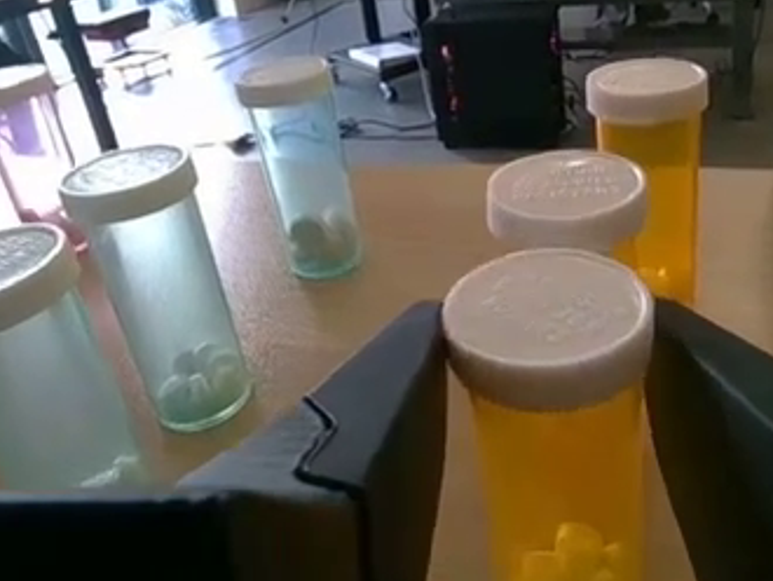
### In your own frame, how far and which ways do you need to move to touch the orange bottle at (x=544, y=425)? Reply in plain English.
The fingertips will meet the orange bottle at (x=544, y=425) after a gripper-frame move of 0.003 meters to the left, 0.000 meters down and 0.021 meters back.

